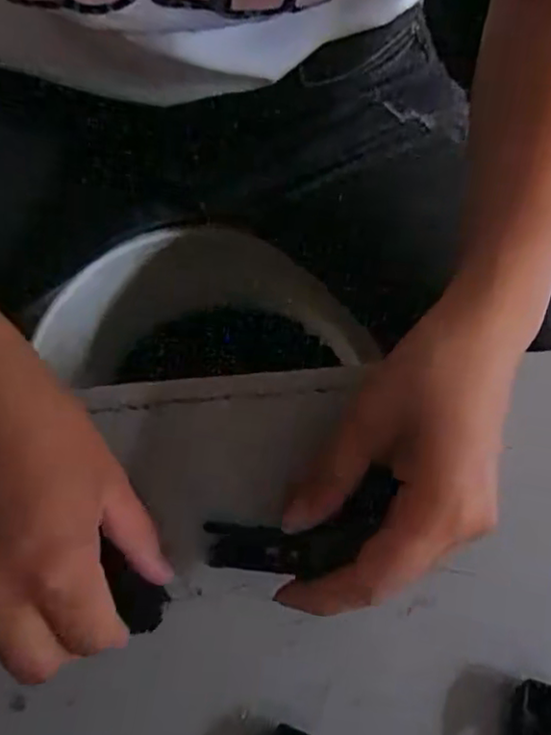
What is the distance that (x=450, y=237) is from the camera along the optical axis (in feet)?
1.407

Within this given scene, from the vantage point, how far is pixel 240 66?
34.0cm

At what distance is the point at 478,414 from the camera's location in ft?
0.737

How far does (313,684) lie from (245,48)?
30.4 centimetres

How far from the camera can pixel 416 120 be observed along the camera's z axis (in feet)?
1.408

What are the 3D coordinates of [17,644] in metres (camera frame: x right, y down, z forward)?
(-0.087, 0.095, 0.216)

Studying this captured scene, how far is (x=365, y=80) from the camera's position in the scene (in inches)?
16.84

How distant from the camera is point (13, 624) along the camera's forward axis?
21.2 centimetres

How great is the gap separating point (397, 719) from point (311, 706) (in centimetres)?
3.7

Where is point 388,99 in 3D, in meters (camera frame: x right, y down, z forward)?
(0.078, -0.179, 0.430)

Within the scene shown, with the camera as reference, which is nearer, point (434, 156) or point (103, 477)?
point (103, 477)

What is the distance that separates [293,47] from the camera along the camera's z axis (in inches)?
13.24

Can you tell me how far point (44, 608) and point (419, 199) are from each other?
344 millimetres

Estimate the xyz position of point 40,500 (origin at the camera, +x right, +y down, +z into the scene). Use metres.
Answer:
(-0.078, 0.045, 0.214)

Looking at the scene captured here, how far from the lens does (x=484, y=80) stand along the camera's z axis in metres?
0.239

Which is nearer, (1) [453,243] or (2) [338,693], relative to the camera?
(2) [338,693]

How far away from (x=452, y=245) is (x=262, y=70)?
0.170 metres

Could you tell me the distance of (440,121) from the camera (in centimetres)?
42.7

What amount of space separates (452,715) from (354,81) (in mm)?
380

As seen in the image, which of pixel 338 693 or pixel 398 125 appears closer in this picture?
pixel 338 693

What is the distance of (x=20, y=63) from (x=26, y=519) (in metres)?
0.251
